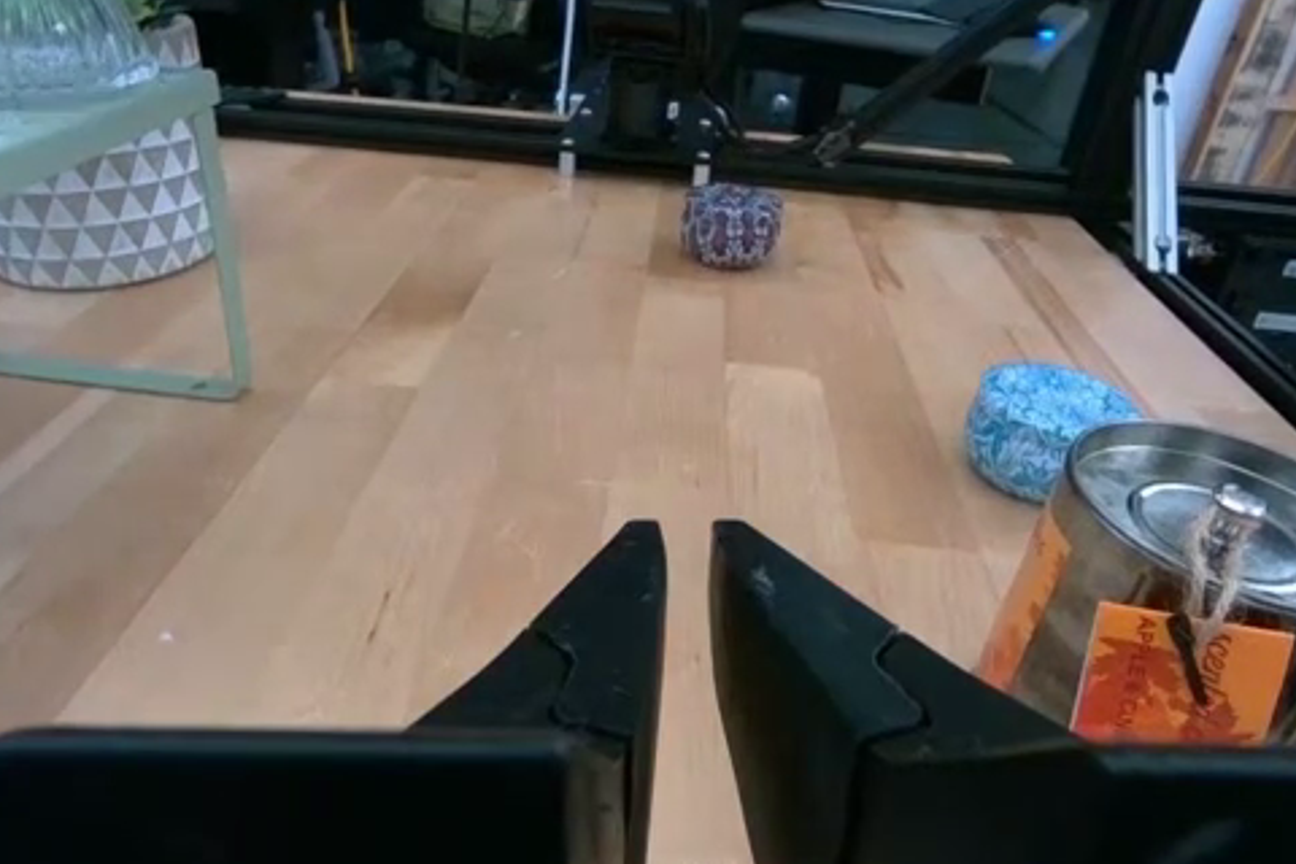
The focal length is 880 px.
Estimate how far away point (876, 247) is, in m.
0.618
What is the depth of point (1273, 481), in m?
0.226
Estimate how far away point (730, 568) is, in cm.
9.1
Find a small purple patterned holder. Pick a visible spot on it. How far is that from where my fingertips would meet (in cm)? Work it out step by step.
Where the fingertips would meet: at (680, 559), depth ≈ 11.0 cm
Small purple patterned holder: at (733, 220), depth ≈ 52.5 cm
Forward = object depth − fingertip depth = 52.5 − 11.0 = 41.5 cm
Right of the fingertips ≈ 7.0 cm
Down from the fingertips ≈ -13.1 cm
Distance = √(forward² + right² + down²) = √(41.5² + 7.0² + (-13.1)²) = 44.1 cm
